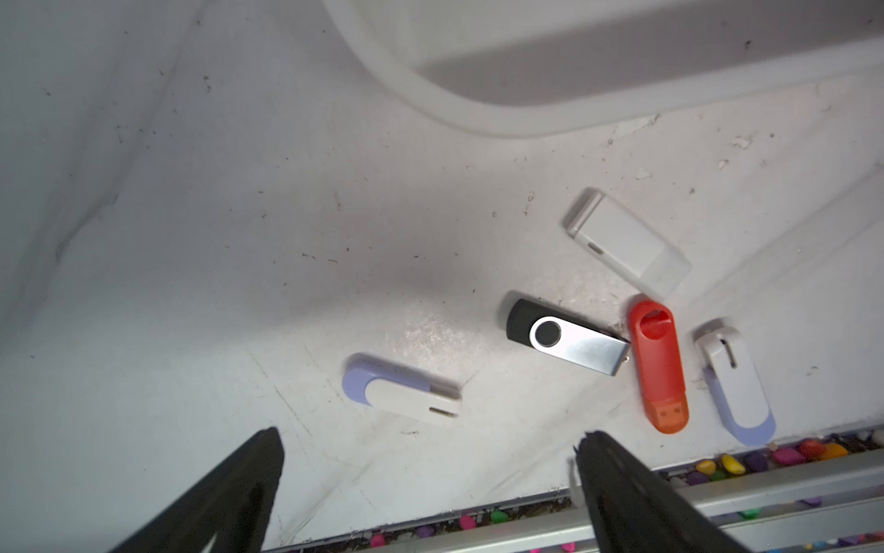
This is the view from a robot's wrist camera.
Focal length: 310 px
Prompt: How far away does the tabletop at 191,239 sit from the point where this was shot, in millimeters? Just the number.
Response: 146

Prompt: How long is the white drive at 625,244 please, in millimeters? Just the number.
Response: 55

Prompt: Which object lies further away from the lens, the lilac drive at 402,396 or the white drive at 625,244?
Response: lilac drive

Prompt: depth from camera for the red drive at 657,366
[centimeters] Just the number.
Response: 14.3

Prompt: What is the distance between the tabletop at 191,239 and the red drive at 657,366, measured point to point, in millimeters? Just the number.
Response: 224

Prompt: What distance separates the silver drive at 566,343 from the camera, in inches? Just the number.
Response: 5.5

